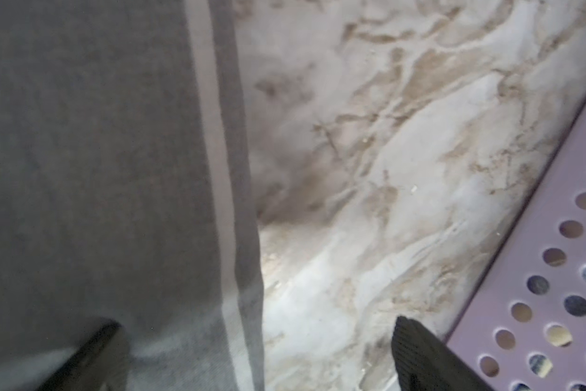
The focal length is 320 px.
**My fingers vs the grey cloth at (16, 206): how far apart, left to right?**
Left by 0.058 metres

